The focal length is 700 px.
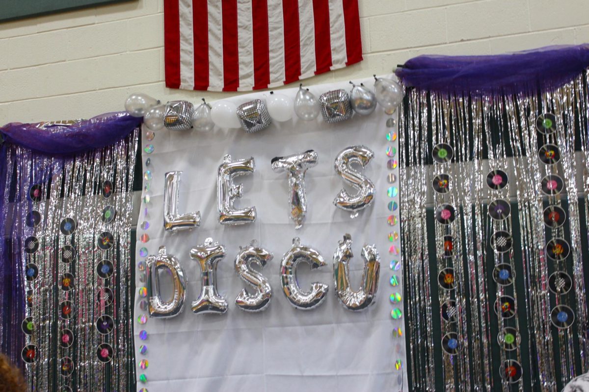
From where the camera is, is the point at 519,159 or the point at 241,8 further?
the point at 241,8

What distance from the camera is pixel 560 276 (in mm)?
2660

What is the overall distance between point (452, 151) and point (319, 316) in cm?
87

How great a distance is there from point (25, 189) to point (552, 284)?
96.1 inches

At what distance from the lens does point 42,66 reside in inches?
143

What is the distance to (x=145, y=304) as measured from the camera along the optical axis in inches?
121

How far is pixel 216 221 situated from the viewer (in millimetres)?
3086

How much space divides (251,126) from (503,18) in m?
1.20

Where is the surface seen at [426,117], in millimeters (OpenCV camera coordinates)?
(557, -330, 2955)

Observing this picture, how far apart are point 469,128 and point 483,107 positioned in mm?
105

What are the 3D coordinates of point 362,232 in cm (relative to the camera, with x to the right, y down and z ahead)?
(28, 15, 288)

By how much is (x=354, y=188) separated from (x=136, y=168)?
107 centimetres

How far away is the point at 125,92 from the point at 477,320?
6.55 feet

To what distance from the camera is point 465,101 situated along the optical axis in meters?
2.92

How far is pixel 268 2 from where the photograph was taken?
3371 mm

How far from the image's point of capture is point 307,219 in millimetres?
2973

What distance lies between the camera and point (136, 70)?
3.50m

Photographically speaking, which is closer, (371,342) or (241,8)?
(371,342)

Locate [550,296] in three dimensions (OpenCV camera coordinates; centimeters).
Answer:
(97, 38, 266)

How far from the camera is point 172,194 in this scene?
312cm
